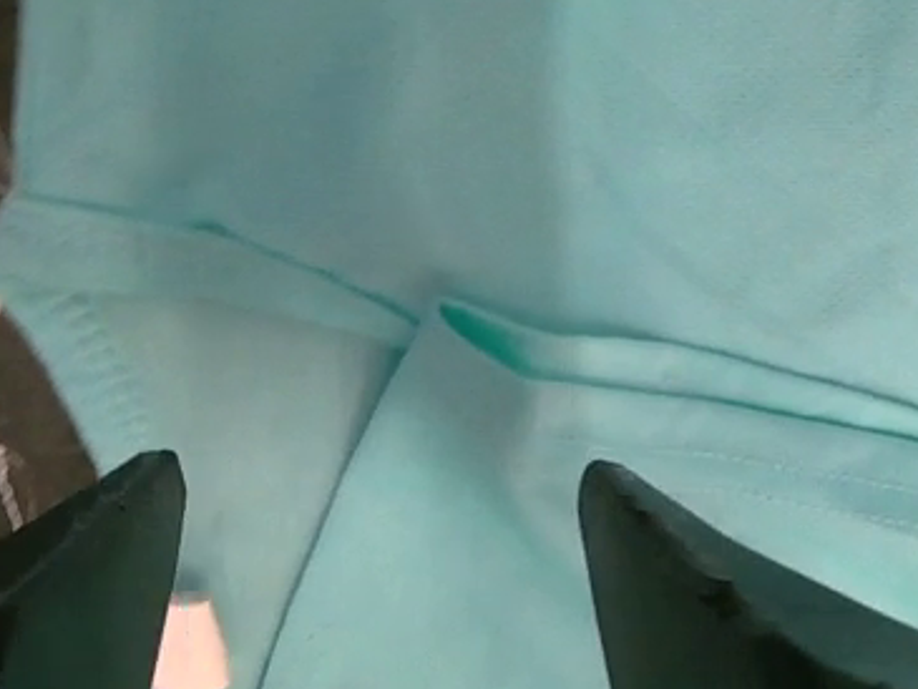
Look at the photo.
**Question:** Toward the small white tag in the image: is the cloth near (710,109) moved up or down?
**Answer:** Down.

**Question:** which direction does the small white tag need to be dragged to reach the cloth near (710,109), right or left?
**Answer:** Right.

**Question:** Along the gripper's pointing axis, does a displacement of 9 cm bring the fingertips beyond the plane level with the cloth near (710,109)? Return a boolean.
**Answer:** True

